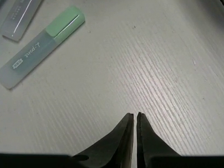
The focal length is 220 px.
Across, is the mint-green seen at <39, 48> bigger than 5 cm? No.
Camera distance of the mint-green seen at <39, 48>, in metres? The depth is 0.238 m.
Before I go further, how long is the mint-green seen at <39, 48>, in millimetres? 119 mm.
